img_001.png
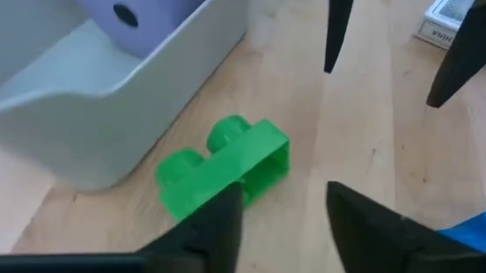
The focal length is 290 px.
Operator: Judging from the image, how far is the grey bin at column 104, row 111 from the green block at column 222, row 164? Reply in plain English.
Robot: In the real scene, the grey bin at column 104, row 111 and the green block at column 222, row 164 are separated by 55mm, point to point.
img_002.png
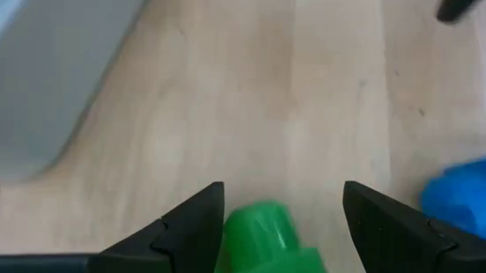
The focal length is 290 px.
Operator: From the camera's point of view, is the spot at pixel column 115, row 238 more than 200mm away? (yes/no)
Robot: No
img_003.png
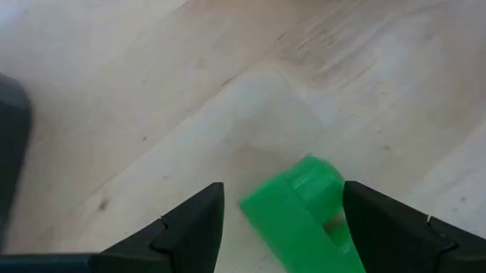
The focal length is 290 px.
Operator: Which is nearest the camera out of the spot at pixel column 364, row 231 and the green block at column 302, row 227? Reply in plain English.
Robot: From the camera's viewpoint, the closer of the spot at pixel column 364, row 231 and the green block at column 302, row 227 is the spot at pixel column 364, row 231.
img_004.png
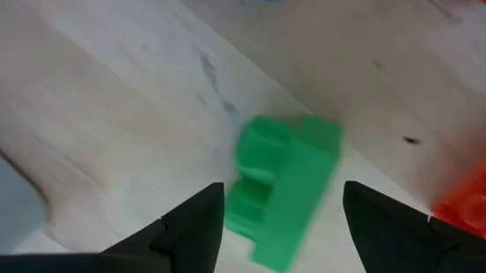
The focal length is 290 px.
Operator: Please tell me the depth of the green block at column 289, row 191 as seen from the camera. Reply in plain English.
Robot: From the viewpoint of this photo, the green block at column 289, row 191 is 115mm away.
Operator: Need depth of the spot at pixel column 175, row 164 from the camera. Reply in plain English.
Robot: In camera coordinates, the spot at pixel column 175, row 164 has a depth of 147mm.
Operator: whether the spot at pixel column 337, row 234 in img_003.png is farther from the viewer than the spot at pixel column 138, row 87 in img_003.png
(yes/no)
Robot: No
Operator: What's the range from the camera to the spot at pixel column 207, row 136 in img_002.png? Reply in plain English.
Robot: The estimated depth of the spot at pixel column 207, row 136 in img_002.png from the camera is 114mm.
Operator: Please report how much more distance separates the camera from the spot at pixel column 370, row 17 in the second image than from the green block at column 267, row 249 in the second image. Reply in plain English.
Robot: The difference in camera distance, the spot at pixel column 370, row 17 in the second image minus the green block at column 267, row 249 in the second image, is 34mm.
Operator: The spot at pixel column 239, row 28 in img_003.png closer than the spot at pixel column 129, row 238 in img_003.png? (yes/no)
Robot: No
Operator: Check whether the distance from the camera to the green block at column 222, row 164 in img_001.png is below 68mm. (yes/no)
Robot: No
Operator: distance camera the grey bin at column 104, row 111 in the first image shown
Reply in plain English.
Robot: Relative to the camera, the grey bin at column 104, row 111 in the first image shown sits at a depth of 123mm.
